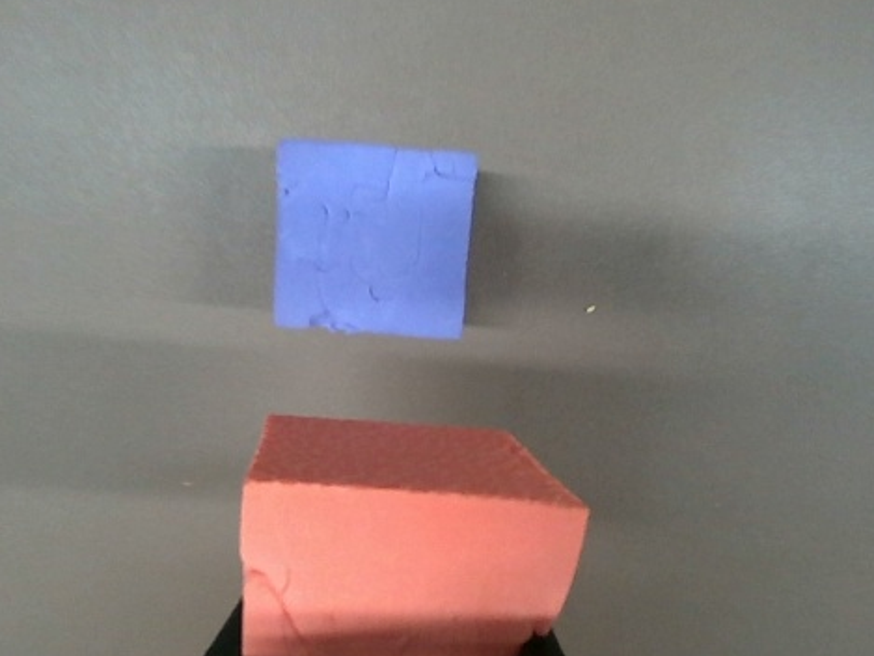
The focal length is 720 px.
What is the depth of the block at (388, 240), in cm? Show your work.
Real size ≈ 6.0 cm
Opposite edges: (278, 232), (468, 246)
Size in pixels = sqrt((468 - 278)^2 + (246 - 232)^2) = 191 px
Depth = focal length * real size / size in pixels = 720 * 6.0 / 191 = 22.6 cm
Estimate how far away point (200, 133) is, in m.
0.27
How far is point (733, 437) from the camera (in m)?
0.32
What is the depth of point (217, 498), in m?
0.31
